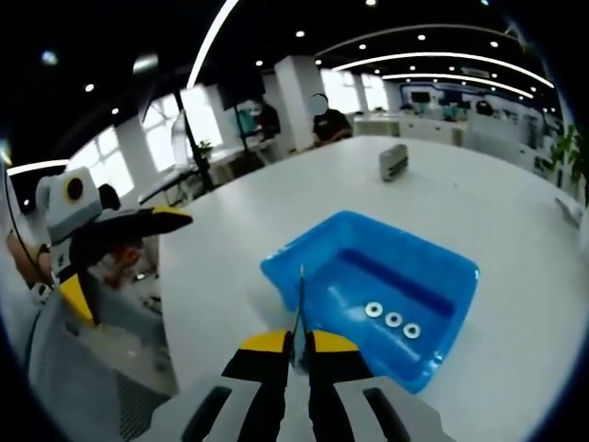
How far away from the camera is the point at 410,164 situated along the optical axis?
481 millimetres

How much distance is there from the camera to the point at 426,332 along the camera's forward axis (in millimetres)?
128

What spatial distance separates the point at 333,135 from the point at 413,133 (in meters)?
1.068

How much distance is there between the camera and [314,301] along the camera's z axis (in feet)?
0.629

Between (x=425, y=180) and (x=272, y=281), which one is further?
(x=425, y=180)

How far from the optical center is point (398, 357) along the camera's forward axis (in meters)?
0.120

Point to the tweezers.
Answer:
(301, 305)

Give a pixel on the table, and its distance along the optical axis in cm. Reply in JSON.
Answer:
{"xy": [460, 203], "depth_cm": 26.8}

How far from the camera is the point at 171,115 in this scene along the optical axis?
2676mm

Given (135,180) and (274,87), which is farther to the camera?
(274,87)

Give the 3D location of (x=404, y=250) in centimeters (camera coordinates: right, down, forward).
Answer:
(10.6, 1.5, 17.1)

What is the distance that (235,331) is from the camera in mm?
182

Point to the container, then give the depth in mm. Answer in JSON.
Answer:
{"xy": [317, 251], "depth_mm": 217}

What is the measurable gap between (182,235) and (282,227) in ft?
0.867

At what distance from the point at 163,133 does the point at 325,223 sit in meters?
4.138

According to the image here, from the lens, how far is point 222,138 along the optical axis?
3.459 metres

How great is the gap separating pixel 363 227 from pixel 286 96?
4.206 m

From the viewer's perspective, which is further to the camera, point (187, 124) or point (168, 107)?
point (168, 107)

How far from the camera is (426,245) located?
149 mm

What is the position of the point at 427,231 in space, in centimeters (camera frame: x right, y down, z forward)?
(18.9, -0.6, 23.7)
